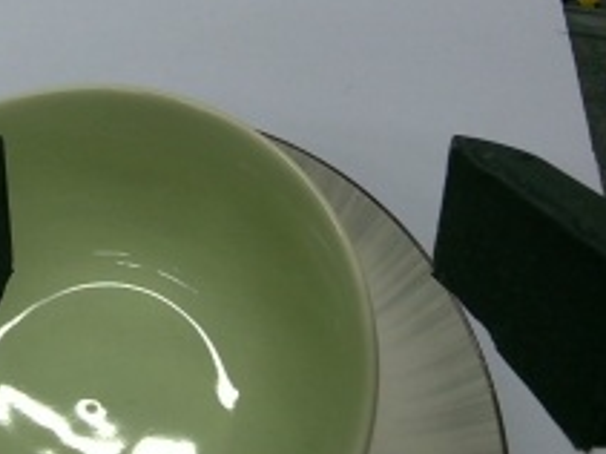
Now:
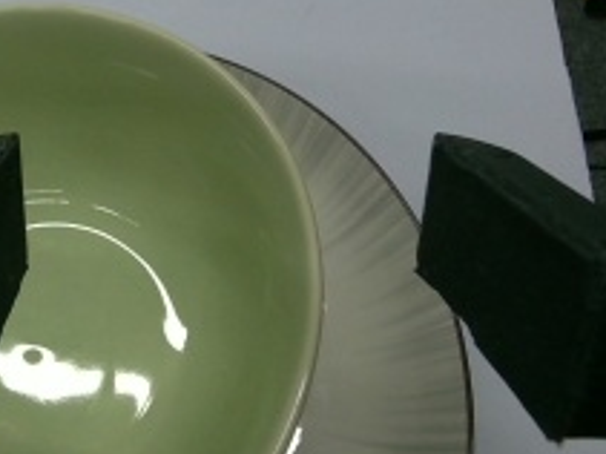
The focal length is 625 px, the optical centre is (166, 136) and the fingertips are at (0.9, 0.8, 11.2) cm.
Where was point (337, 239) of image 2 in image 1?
[380, 309]
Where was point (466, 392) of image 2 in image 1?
out of view
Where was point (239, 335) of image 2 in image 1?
[290, 400]
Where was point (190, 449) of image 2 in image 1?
out of view
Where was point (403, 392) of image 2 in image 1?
out of view
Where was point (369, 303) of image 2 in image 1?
[413, 370]
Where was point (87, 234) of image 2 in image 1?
[140, 294]
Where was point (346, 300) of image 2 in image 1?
[391, 366]
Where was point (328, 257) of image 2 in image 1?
[379, 318]
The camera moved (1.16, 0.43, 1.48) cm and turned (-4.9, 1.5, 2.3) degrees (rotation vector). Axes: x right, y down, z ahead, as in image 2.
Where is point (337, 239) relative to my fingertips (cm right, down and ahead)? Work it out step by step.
Same point in image 1: (380, 309)
Lens distortion: small
With the camera's turn undone = (380, 309) rotated by (4.9, -1.5, -2.3) degrees = (364, 243)
Disparity in x = 364 − 337 = 27 px
Pixels from centre = 364 − 166 = 198 px
Depth = (focal length × move right − pixels from centre × move ahead) / disparity = (625 × 1.16 − 198 × 1.48) / 27 = (725 − 293.04) / 27 = 431.96 / 27 = 16.0 cm
Right of the camera = (x − centre x) × depth / focal length = (337 − 166) × 16.0 / 625 = 4.4 cm
Down from the camera = (y − centre y) × depth / focal length = (239 − 136) × 16.0 / 625 = 2.6 cm
Offset = (right, down, depth) − fingertips = (4.4, 2.6, 16.0) − (0.9, 0.8, 11.2) = (3.5, 1.8, 4.8) cm
Between the fingers? no
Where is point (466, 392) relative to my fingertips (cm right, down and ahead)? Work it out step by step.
Same point in image 1: out of view, so can't triangulate
Depth ≈ 13.0 cm
Right of the camera = (x − centre x) × depth / focal length = (466 − 166) × 13.0 / 625 = 6.2 cm
Down from the camera = (y − centre y) × depth / focal length = (392 − 136) × 13.0 / 625 = 5.3 cm
Offset = (right, down, depth) − fingertips = (6.2, 5.3, 13.0) − (0.9, 0.8, 11.2) = (5.3, 4.5, 1.8) cm
Between the fingers? no
